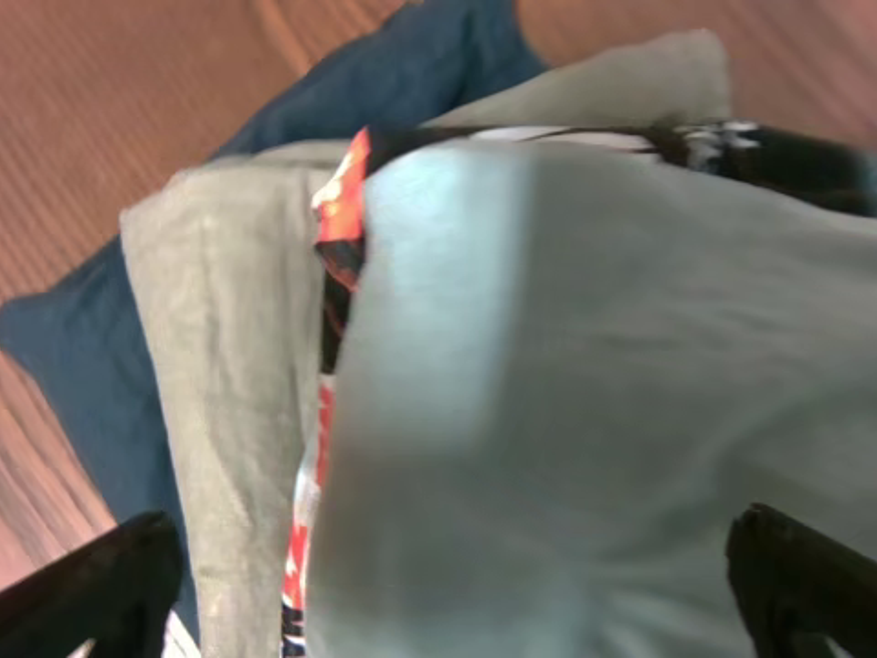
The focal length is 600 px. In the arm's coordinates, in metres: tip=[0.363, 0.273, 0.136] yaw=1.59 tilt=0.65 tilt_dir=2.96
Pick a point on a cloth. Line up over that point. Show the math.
Cloth: pixel (84, 355)
Going straight down, the gripper lands at: (402, 478)
Gap right in the image ≈ -0.122 m
Gap up in the image ≈ 0.045 m
Image right, in the arm's axes = (cos(yaw), sin(yaw)) = (cos(1.59), sin(1.59)) = (-0.019, 1.000)
Image up, in the arm's axes = (-sin(yaw), cos(yaw)) = (-1.000, -0.019)
Move = gap right * image right + gap up * image up = -0.122 * (-0.019, 1.000) + 0.045 * (-1.000, -0.019) = (-0.043, -0.123) m
Target = tip + move = (0.363, 0.273) + (-0.043, -0.123) = (0.320, 0.150) m
Length of the move = sqrt((-0.043)^2 + (-0.123)^2) = 0.130 m
Already lined up (within 0.02 m)? 0.130 >= 0.02, so no
